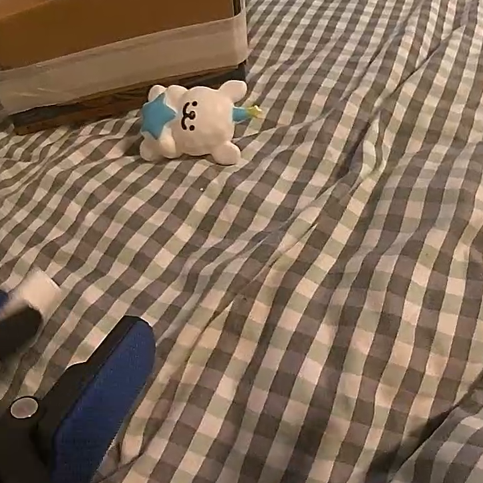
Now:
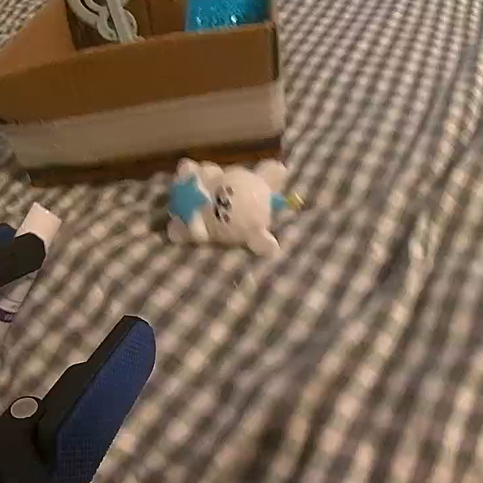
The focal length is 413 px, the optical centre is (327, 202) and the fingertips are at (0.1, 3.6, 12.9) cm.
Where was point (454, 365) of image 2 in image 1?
[408, 243]
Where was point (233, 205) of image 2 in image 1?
[198, 115]
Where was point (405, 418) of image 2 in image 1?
[362, 293]
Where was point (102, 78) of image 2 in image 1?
[82, 19]
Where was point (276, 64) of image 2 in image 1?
out of view
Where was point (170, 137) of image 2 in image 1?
[143, 73]
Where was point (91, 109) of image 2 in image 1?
[72, 49]
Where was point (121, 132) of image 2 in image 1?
[99, 69]
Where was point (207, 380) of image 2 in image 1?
[173, 274]
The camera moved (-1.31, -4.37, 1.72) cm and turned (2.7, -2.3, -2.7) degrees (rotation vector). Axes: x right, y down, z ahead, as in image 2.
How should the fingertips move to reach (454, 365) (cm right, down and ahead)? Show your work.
In image 1: (408, 243)
Lens distortion: too large to triangulate
Depth by eye ≈ 17.2 cm
Right of the camera ≈ 5.8 cm
Down from the camera ≈ 7.5 cm
From the fingertips = (right, down, depth) - fingertips = (5.8, 7.5, 17.2) - (0.1, 3.6, 12.9) = (5.7, 3.9, 4.3) cm
If I closed now, would that point be between the fingertips? no
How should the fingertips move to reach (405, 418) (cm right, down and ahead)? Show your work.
In image 1: (362, 293)
Lens distortion: too large to triangulate
Depth by eye ≈ 15.9 cm
Right of the camera ≈ 3.4 cm
Down from the camera ≈ 9.3 cm
From the fingertips = (right, down, depth) - fingertips = (3.4, 9.3, 15.9) - (0.1, 3.6, 12.9) = (3.3, 5.7, 3.0) cm
If I closed now, would that point be between the fingertips? no
